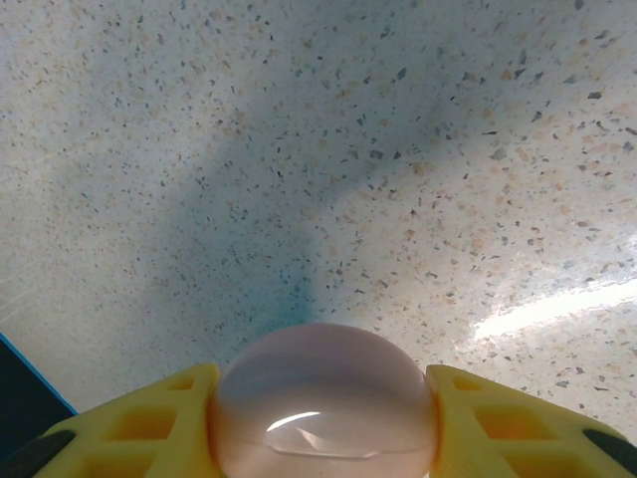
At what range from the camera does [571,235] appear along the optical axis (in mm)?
121

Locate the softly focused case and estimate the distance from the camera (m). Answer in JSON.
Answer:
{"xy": [323, 398], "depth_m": 0.069}

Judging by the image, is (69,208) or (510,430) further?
(69,208)

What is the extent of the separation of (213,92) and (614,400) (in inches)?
7.67

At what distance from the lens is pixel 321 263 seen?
17.8 cm

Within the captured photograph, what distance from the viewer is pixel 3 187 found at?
11.80 inches

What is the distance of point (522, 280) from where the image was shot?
136 mm

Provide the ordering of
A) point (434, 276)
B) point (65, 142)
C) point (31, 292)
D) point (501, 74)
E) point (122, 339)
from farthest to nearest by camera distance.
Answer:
point (31, 292)
point (122, 339)
point (65, 142)
point (434, 276)
point (501, 74)

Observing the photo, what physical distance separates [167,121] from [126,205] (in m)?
0.075

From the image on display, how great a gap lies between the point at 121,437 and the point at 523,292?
130 millimetres

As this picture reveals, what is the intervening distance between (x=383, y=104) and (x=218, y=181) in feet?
0.294

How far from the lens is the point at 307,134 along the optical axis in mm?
149

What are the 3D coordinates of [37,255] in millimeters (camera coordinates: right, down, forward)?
(-245, 11, 334)

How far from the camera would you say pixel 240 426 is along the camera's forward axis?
70 millimetres

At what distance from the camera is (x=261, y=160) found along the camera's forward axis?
165mm

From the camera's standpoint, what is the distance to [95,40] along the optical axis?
17.7 centimetres

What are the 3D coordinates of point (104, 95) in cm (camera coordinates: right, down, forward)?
(-10.7, -7.3, 19.2)

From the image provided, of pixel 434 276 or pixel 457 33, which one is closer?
pixel 457 33
